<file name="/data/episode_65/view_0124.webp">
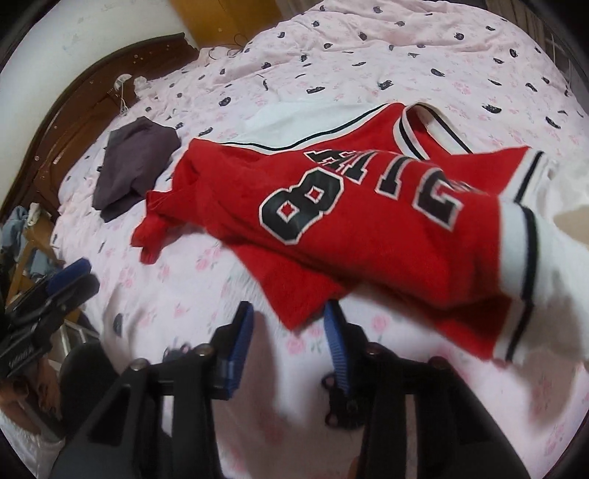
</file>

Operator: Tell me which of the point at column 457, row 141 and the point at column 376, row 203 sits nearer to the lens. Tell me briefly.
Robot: The point at column 376, row 203.
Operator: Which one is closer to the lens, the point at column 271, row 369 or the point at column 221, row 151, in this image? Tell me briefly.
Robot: The point at column 271, row 369.
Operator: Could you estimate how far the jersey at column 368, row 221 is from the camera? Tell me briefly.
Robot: Looks like 3.7in.
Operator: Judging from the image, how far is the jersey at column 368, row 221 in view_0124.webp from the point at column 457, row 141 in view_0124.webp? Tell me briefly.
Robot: Roughly 6.3in in a straight line.
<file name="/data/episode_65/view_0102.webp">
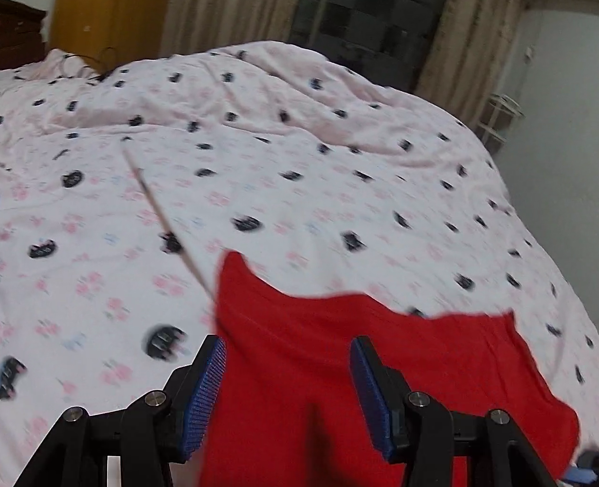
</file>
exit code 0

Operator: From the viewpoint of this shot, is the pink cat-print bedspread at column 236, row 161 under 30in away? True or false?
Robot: True
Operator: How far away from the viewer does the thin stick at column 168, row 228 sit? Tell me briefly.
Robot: Roughly 10.9in.
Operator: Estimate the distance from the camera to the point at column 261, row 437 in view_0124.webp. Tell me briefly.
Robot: Looks like 3.6in.
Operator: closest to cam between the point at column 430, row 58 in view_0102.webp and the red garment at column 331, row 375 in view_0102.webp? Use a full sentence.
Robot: The red garment at column 331, row 375 in view_0102.webp is the nearer one.
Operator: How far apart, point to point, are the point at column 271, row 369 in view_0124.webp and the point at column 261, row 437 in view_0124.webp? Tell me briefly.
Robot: I'd say 1.7in.
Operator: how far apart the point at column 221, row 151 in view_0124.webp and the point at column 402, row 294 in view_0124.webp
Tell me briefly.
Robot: Straight line: 6.3in.
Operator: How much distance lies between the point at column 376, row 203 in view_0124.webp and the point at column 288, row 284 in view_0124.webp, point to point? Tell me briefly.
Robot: They're about 2.4in apart.
